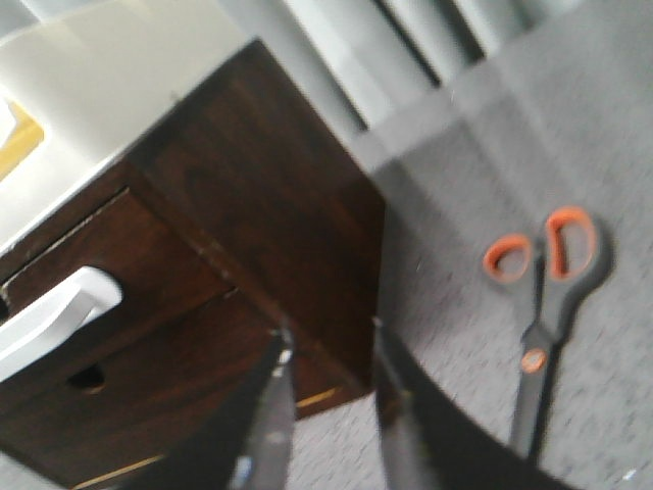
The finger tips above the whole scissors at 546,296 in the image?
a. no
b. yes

a

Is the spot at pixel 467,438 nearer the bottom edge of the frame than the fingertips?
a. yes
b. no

a

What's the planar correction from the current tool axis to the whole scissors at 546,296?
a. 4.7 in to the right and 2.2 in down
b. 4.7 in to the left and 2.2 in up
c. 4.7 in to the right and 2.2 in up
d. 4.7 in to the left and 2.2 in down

a

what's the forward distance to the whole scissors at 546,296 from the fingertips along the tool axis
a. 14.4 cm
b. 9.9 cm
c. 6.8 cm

a

